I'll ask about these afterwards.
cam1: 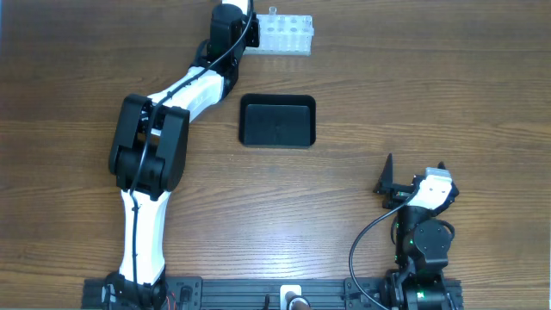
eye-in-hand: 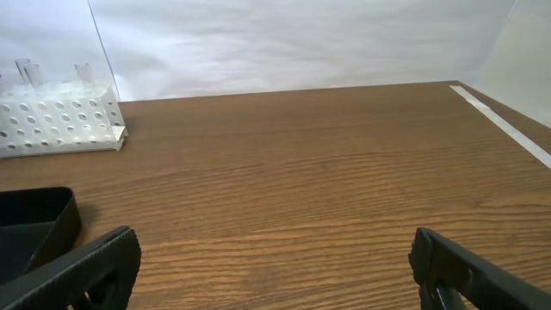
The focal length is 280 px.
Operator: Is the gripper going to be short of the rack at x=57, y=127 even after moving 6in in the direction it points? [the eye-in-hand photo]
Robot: yes
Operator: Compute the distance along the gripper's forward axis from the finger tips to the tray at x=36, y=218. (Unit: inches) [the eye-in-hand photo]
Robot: 5.2in or so.
